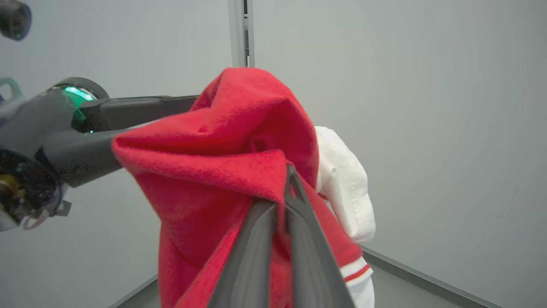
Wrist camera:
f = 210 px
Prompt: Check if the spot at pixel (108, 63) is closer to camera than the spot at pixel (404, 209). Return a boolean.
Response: true

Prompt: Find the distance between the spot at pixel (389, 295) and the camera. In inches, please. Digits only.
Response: 22.6

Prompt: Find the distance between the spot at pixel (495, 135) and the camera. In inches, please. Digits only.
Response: 14.8

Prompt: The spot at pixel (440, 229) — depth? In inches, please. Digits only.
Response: 18.7

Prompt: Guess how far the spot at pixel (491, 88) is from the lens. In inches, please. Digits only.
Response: 14.2

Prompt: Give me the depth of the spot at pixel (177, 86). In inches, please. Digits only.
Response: 20.6

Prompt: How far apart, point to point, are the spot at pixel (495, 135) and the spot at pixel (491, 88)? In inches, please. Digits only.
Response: 3.5

